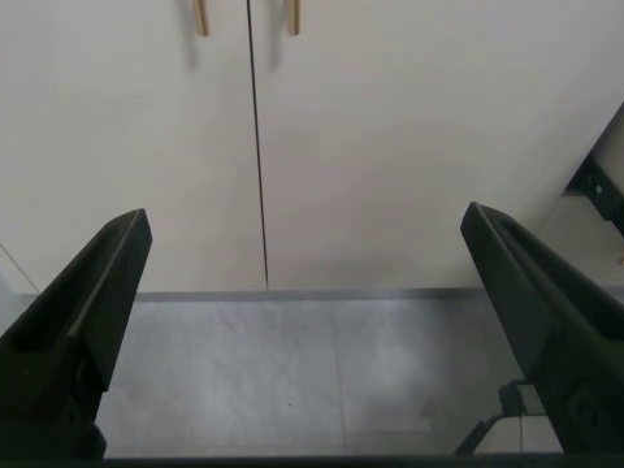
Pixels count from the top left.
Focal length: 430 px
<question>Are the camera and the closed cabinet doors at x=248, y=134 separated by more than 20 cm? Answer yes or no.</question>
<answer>Yes</answer>
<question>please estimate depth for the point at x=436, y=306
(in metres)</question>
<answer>Roughly 0.822 m from the viewpoint.</answer>
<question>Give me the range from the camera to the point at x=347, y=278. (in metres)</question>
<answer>It's 0.680 m away.</answer>
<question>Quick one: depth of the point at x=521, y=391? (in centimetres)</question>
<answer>About 53.2 cm.</answer>
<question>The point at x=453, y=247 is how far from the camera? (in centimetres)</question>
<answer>It's 63.9 cm away.</answer>
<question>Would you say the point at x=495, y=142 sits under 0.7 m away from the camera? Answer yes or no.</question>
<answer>Yes</answer>
